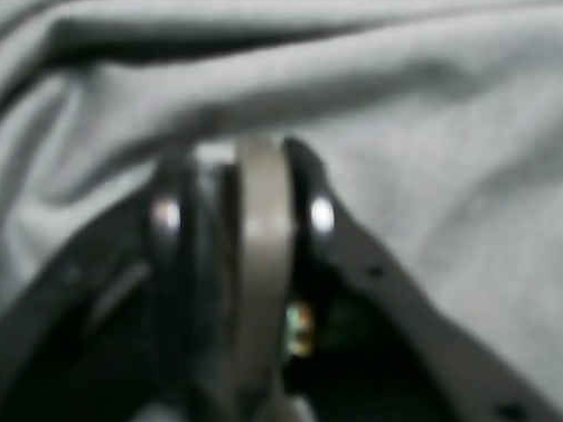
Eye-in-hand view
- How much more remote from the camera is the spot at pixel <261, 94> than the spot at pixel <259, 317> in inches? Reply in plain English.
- The spot at pixel <261, 94> sits 0.8 inches further back.
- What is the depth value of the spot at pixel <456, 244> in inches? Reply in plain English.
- 5.1 inches from the camera.
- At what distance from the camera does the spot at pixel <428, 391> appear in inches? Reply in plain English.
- It's roughly 2.7 inches from the lens.
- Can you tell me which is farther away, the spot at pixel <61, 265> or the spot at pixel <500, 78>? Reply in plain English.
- It's the spot at pixel <500, 78>.
